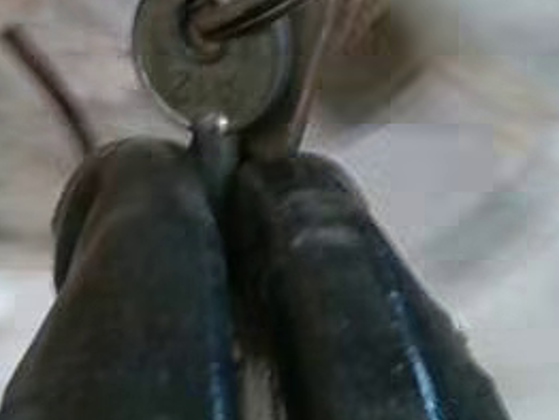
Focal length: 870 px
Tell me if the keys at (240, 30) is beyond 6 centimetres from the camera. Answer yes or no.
Yes.
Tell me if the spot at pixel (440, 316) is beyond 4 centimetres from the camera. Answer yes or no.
Yes.
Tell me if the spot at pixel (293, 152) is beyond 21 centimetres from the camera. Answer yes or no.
No.
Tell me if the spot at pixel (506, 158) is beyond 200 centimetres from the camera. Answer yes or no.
No.
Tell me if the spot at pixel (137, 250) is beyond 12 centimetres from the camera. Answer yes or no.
No.
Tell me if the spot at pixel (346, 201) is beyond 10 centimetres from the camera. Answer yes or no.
No.
